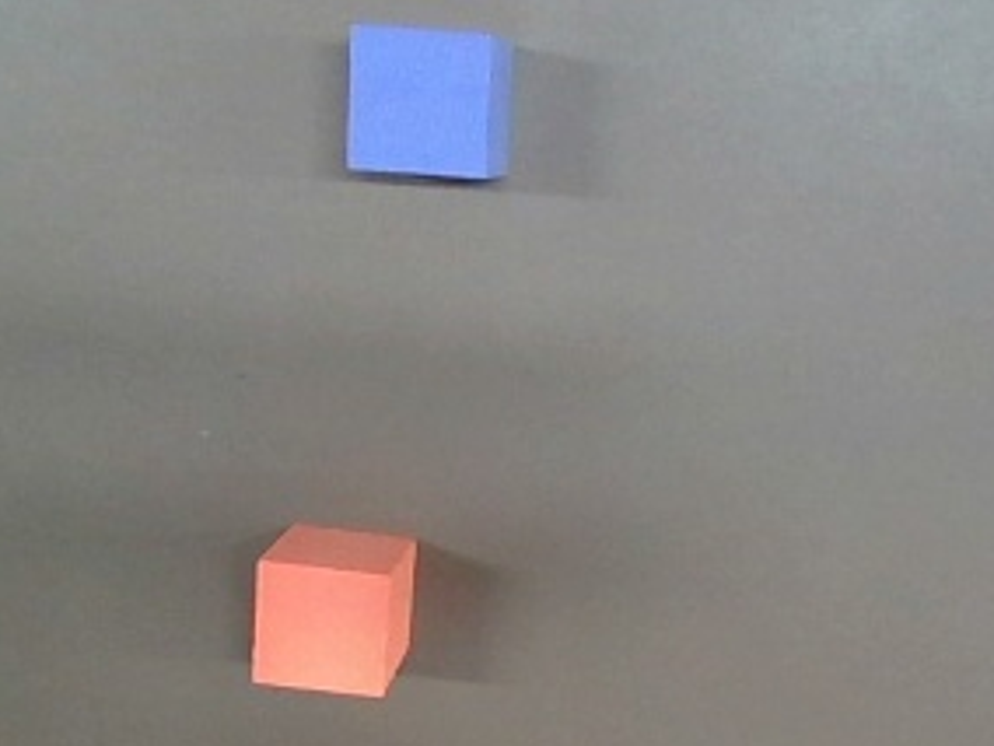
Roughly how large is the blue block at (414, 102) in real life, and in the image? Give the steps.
True size ≈ 6.7 cm
Endpoints: (352, 99), (509, 107)
Size in the image = √((509 - 352)² + (107 - 99)²) = 157 px
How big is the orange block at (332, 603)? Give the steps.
True size ≈ 7.8 cm
Endpoints: (324, 692), (340, 531)
Size in the image = √((340 - 324)² + (692 - 531)²) = 162 px
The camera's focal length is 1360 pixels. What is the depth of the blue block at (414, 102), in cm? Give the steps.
Depth = focal length × true size / size in the image = 1360 × 6.7 / 157 = 58.0 cm
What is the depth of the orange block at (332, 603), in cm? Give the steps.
Depth = focal length × true size / size in the image = 1360 × 7.8 / 162 = 65.5 cm
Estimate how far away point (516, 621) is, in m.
0.687
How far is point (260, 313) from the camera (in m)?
0.657
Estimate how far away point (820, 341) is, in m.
0.650
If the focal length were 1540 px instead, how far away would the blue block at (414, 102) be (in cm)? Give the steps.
Depth = focal length × true size / size in the image = 1540 × 6.7 / 157 = 65.7 cm
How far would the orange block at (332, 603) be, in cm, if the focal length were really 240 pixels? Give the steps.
Depth = focal length × true size / size in the image = 240 × 7.8 / 162 = 11.6 cm
